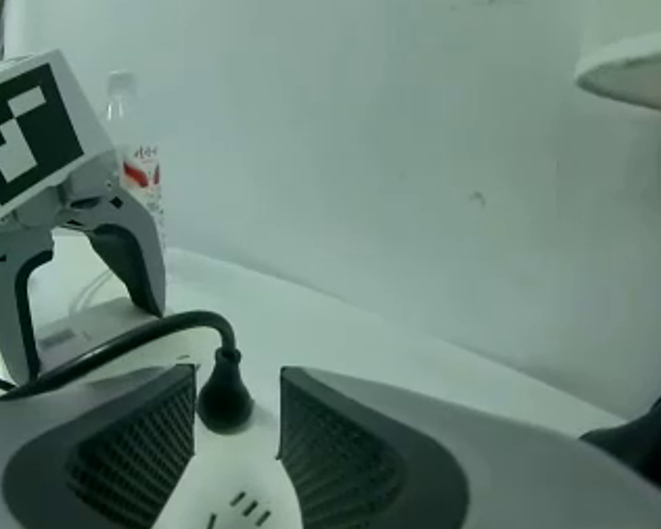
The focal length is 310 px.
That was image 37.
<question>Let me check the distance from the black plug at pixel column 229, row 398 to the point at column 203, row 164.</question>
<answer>32.3 centimetres</answer>
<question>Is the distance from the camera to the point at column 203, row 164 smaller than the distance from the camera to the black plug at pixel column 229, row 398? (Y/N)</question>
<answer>N</answer>
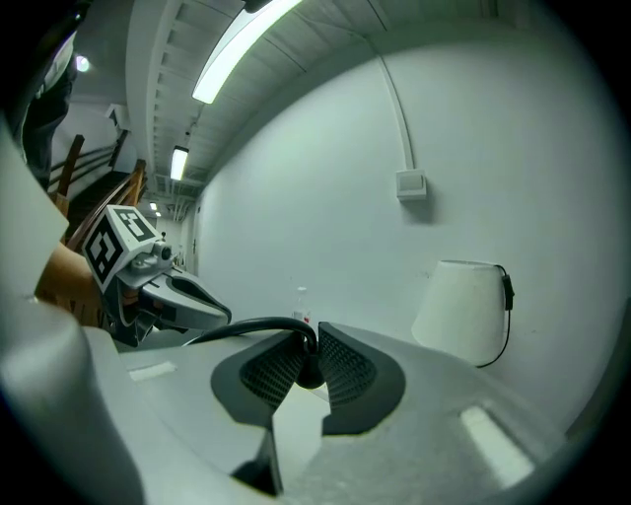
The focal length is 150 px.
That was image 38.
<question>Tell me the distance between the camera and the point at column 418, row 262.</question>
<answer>37.9 centimetres</answer>
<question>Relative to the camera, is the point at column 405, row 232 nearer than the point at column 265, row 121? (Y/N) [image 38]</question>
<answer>Y</answer>
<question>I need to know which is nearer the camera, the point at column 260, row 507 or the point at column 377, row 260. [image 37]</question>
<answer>The point at column 260, row 507</answer>
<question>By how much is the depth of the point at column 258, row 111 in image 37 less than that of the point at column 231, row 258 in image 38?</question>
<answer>89.9 centimetres</answer>
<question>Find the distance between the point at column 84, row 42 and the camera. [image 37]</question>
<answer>47.8 centimetres</answer>
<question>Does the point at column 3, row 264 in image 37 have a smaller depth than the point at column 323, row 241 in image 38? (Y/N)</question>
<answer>Y</answer>
